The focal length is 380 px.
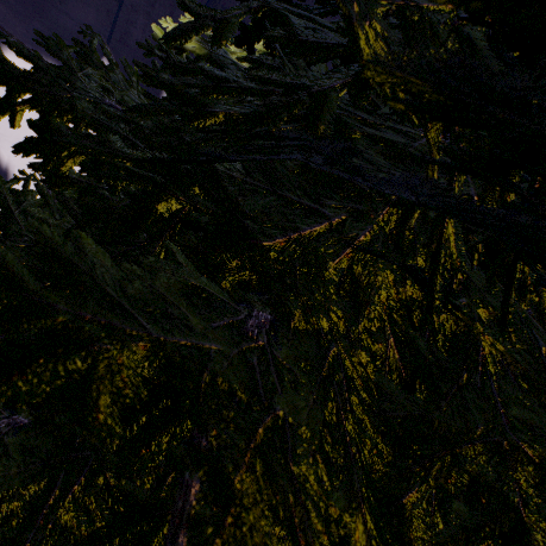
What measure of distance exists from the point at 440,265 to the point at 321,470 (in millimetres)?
625

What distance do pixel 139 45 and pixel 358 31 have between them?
2.34 m

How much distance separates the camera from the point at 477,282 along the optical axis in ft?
6.20

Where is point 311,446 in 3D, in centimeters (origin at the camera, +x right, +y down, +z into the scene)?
(7, 33, 77)

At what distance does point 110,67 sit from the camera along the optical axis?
7.51 feet

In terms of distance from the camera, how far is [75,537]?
142 cm

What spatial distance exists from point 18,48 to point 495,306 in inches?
101

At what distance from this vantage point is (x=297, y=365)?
2.83 feet

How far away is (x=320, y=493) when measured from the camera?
73 cm

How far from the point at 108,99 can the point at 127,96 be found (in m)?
0.37

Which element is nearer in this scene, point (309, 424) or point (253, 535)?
point (253, 535)

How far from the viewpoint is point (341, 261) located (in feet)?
4.36

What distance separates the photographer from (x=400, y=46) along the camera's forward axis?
3.54ft

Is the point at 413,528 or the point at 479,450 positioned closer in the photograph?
the point at 413,528

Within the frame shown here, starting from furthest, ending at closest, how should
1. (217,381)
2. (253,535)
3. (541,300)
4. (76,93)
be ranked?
(541,300)
(76,93)
(217,381)
(253,535)

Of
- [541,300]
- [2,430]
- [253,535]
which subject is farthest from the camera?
[541,300]

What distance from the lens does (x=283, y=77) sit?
126cm

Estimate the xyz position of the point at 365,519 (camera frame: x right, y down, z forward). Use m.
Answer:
(0.19, 0.52, 0.86)

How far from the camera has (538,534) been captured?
1.01 m

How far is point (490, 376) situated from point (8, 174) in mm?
6683

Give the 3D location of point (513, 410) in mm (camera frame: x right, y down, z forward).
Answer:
(829, 478, 1466)

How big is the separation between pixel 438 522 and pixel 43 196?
10.8 feet

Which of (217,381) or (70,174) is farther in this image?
(70,174)
